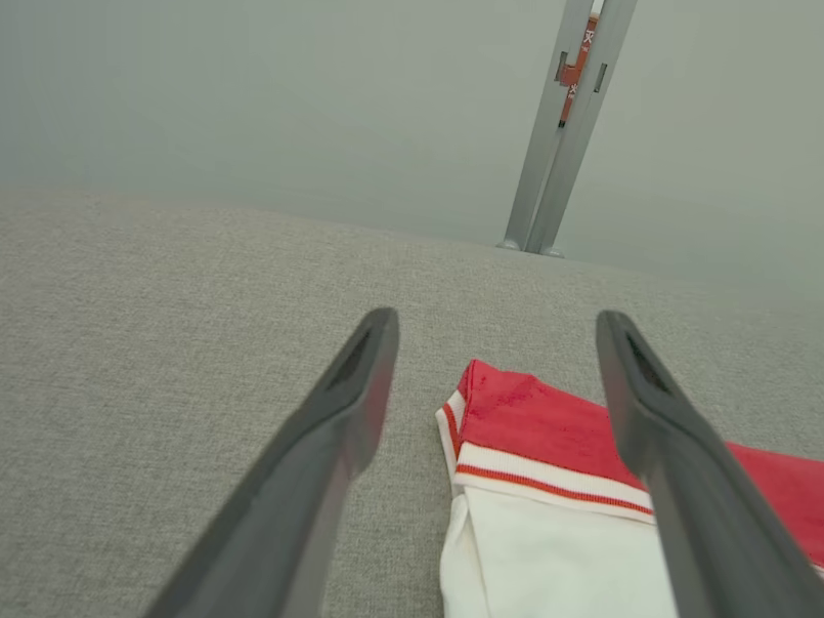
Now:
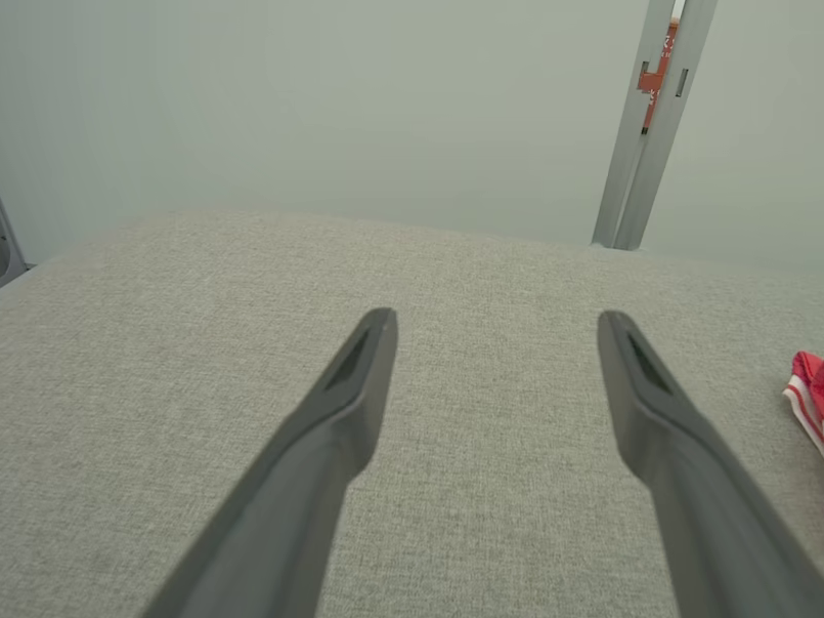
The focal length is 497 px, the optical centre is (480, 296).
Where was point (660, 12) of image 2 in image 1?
[579, 6]
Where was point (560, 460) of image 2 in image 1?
[430, 528]
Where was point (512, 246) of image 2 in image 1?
[407, 246]
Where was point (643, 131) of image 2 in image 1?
[560, 124]
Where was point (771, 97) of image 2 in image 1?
[686, 101]
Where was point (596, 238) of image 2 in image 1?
[509, 233]
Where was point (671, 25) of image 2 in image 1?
[591, 19]
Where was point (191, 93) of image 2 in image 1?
[41, 44]
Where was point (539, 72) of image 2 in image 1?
[452, 53]
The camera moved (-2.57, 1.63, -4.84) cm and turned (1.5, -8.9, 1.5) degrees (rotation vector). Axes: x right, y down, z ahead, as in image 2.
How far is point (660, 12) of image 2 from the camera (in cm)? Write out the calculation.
In image 1: (579, 6)
Lens distortion: small
With the camera's turn undone = (579, 6) rotated by (-1.5, 8.9, -1.5) degrees = (652, 8)
Disparity in x = 652 - 660 = -8 px, too small to triangulate
Depth by eye: about 61.4 cm
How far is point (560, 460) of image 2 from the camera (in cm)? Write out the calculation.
In image 1: (430, 528)
Lens distortion: small
With the camera's turn undone = (430, 528) rotated by (-1.5, 8.9, -1.5) degrees = (514, 544)
Disparity in y = 544 - 460 = 84 px
Pixels from centre = 544 - 296 = 248 px
Depth = (focal length * move down - pixels from centre * move ahead) / disparity = (497 * 1.63 - 248 * (-4.84)) / 84 = (810.11 - (-1200.32)) / 84 = 2010.43 / 84 = 23.9 cm
